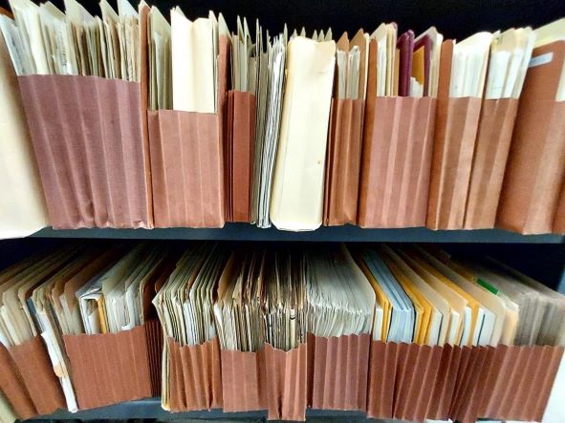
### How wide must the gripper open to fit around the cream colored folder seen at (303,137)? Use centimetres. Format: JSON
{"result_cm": 5.8}

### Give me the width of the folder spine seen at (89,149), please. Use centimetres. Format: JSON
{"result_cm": 13.4}

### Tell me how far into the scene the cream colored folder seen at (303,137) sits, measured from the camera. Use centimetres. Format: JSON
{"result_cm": 40.1}

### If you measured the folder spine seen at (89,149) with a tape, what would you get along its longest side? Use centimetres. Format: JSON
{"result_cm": 19.9}

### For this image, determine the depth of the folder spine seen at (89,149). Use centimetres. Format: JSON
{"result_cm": 39.8}

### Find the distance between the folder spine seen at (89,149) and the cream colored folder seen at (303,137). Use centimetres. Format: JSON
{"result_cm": 26.6}

